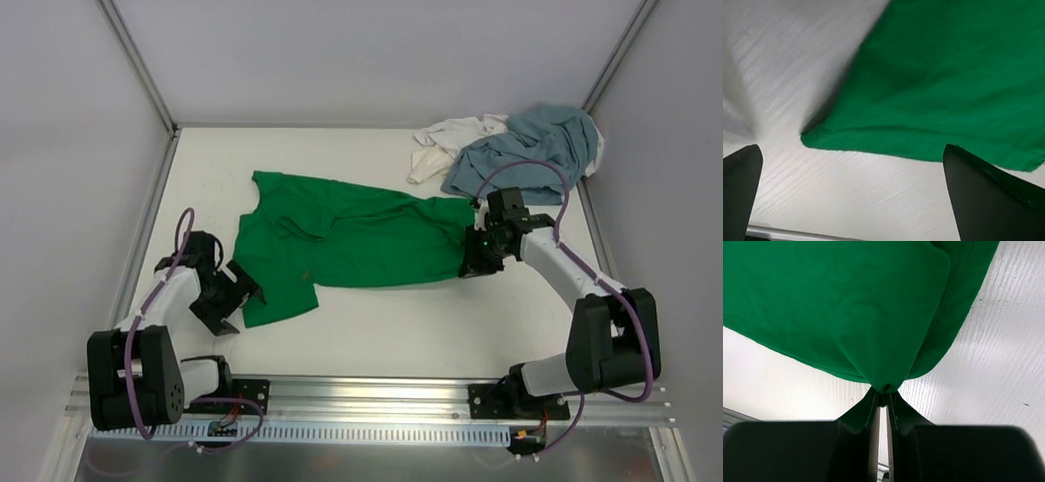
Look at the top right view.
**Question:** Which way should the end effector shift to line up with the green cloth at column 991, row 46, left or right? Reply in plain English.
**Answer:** Right.

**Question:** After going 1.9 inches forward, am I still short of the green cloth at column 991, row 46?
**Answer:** No

